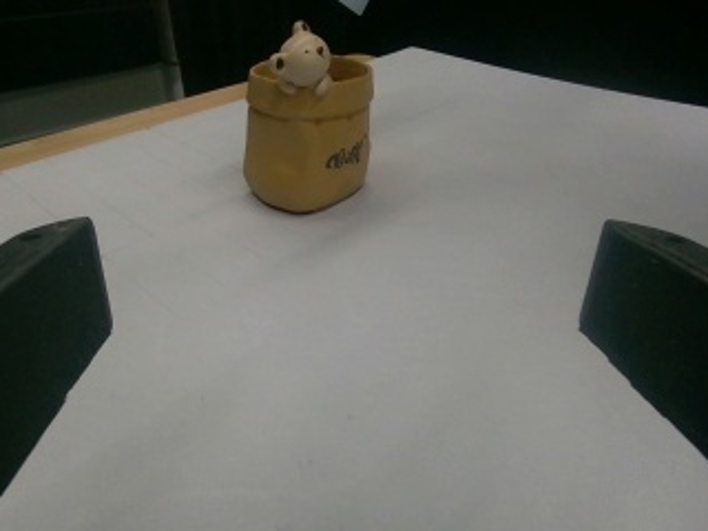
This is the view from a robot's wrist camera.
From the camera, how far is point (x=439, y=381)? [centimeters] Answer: 20
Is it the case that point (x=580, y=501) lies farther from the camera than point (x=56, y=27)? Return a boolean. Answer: false
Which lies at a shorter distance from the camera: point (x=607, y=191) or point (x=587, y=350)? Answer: point (x=587, y=350)
